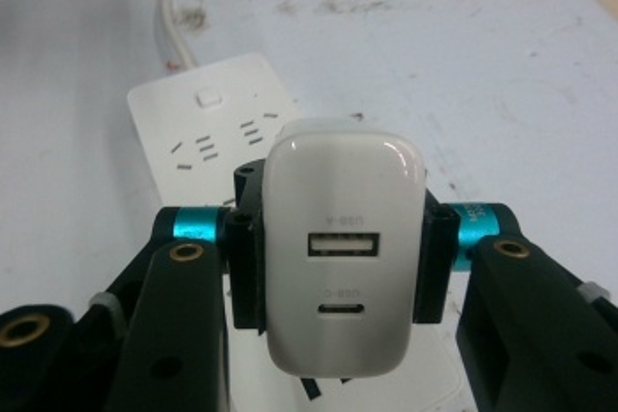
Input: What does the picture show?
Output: A black gripper with shiny blue parts holds a white USB charger above a white power strip on a white surface.
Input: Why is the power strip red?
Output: It isn't red; it's white.
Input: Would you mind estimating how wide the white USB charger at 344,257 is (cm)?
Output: I'd put it at 3.1cm.
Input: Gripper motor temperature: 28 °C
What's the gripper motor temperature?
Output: The gripper motor is at 28 °C.
